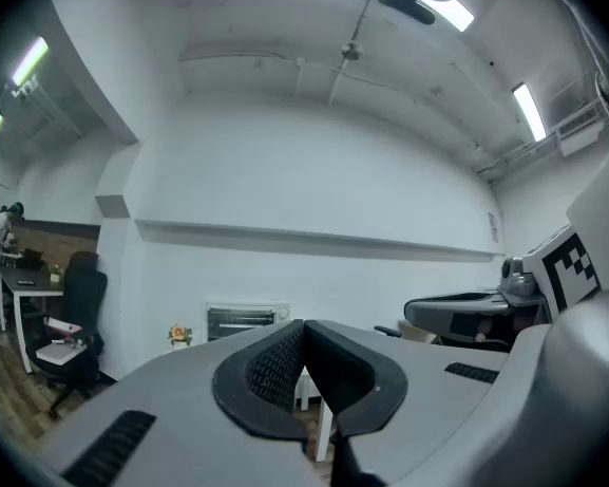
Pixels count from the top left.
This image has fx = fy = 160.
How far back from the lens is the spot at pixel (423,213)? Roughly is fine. 1518 mm.
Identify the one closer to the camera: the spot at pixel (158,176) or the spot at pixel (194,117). The spot at pixel (158,176).
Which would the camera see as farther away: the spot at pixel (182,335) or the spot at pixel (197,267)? The spot at pixel (197,267).
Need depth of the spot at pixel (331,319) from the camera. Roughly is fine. 1249 mm.
